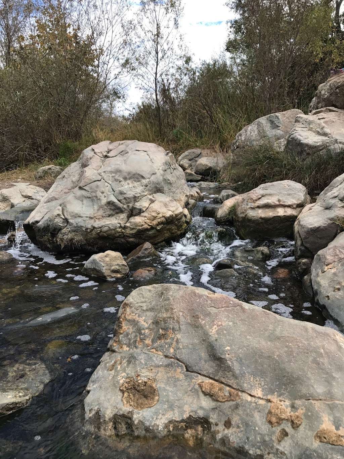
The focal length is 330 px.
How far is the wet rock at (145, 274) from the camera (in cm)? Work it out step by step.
Edge pixels: (131, 275), (156, 272)
Real size ~ 28.8 cm
Size in pixels = sqrt((156 - 131)**2 + (275 - 272)**2) = 25 px
Depth = focal length * real size / size in pixels = 330 * 28.8 / 25 = 380.2 cm
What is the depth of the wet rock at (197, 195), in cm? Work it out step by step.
Edge pixels: (196, 187), (196, 201)
Real size ~ 29.0 cm
Size in pixels = 201 - 187 = 14 px
Depth = focal length * real size / size in pixels = 330 * 29.0 / 14 = 683.6 cm
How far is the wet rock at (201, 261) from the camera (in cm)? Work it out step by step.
Edge pixels: (188, 262), (211, 261)
Real size ~ 29.0 cm
Size in pixels = sqrt((211 - 188)**2 + (262 - 261)**2) = 23 px
Depth = focal length * real size / size in pixels = 330 * 29.0 / 23 = 416.1 cm
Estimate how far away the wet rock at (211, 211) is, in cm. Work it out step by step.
Edge pixels: (201, 209), (218, 209)
Real size ~ 28.3 cm
Size in pixels = 218 - 201 = 17 px
Depth = focal length * real size / size in pixels = 330 * 28.3 / 17 = 549.4 cm
